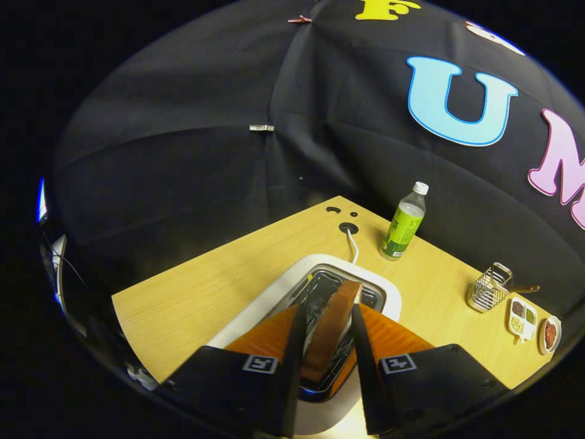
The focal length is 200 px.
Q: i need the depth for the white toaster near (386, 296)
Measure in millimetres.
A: Somewhere near 164 millimetres.
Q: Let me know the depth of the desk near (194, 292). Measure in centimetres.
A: The desk near (194, 292) sits about 32.4 centimetres away.
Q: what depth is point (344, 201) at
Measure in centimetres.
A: That's 71.2 centimetres.
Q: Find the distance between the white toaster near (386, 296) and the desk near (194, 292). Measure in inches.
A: Roughly 13.0 inches.
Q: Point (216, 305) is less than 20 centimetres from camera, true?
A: No.
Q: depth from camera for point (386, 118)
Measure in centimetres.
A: It's 49.7 centimetres away.
